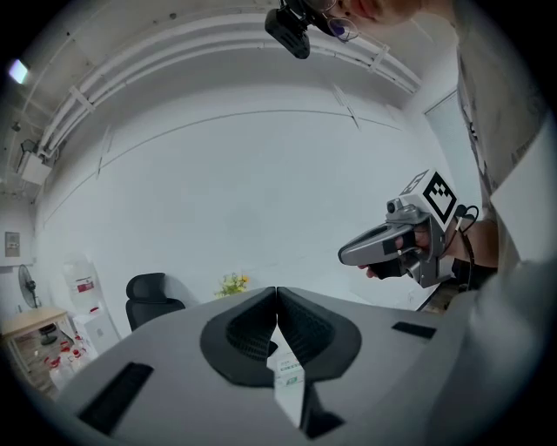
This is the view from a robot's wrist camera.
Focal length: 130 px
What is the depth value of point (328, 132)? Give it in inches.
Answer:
roughly 34.7 inches
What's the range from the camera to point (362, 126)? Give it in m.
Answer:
roughly 0.963 metres
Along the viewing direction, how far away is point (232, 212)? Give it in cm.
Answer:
roughly 71.8 centimetres
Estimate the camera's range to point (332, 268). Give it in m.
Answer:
roughly 0.758 metres
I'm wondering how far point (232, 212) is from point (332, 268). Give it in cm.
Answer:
roughly 68.9 centimetres
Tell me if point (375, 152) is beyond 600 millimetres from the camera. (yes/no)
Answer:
yes
